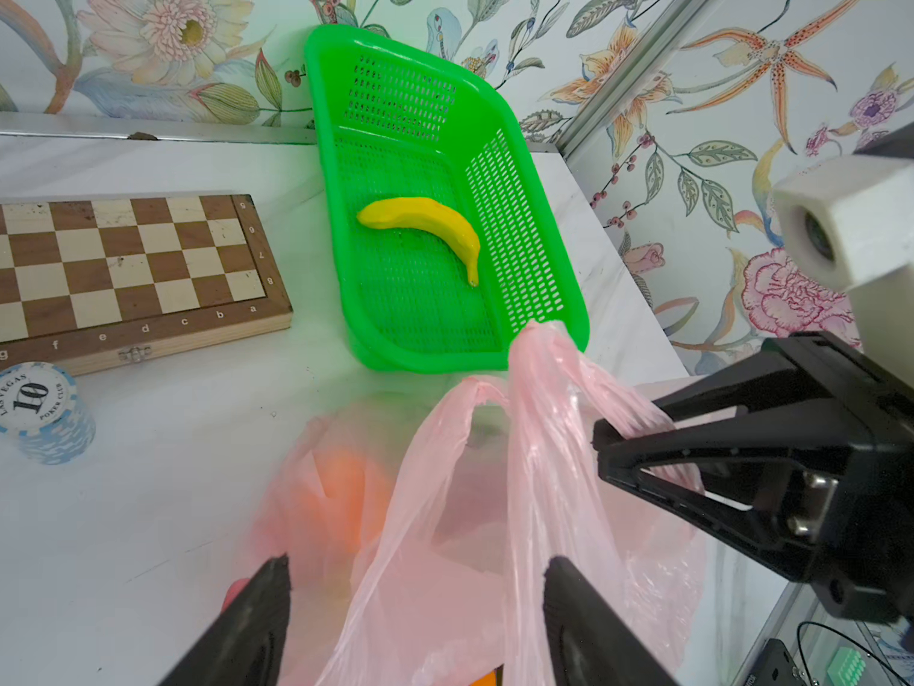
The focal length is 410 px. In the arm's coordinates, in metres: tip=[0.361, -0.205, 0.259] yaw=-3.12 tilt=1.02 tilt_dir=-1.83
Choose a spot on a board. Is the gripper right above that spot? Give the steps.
Board: at (76, 269)
Going straight down, the gripper lands at: (270, 587)
Gap right in the image ≈ -0.169 m
Gap up in the image ≈ 0.189 m
Image right, in the arm's axes = (cos(yaw), sin(yaw)) = (cos(-3.12), sin(-3.12)) = (-1.000, -0.022)
Image up, in the arm's axes = (-sin(yaw), cos(yaw)) = (0.022, -1.000)
Move = gap right * image right + gap up * image up = -0.169 * (-1.000, -0.022) + 0.189 * (0.022, -1.000) = (0.173, -0.185) m
Target = tip + move = (0.361, -0.205) + (0.173, -0.185) = (0.534, -0.390) m
Length of the move = sqrt(0.173^2 + (-0.185)^2) = 0.253 m
Lined up (within 0.02 m)? 0.253 >= 0.02, so no
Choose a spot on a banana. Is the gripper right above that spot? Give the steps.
Banana: at (421, 219)
Going straight down, the gripper lands at: (270, 587)
Gap right in the image ≈ 0.107 m
Gap up in the image ≈ 0.349 m
Image right, in the arm's axes = (cos(yaw), sin(yaw)) = (cos(-3.12), sin(-3.12)) = (-1.000, -0.022)
Image up, in the arm's axes = (-sin(yaw), cos(yaw)) = (0.022, -1.000)
Move = gap right * image right + gap up * image up = 0.107 * (-1.000, -0.022) + 0.349 * (0.022, -1.000) = (-0.099, -0.351) m
Target = tip + move = (0.361, -0.205) + (-0.099, -0.351) = (0.262, -0.556) m
Length of the move = sqrt((-0.099)^2 + (-0.351)^2) = 0.365 m
Lined up (within 0.02 m)? 0.365 >= 0.02, so no
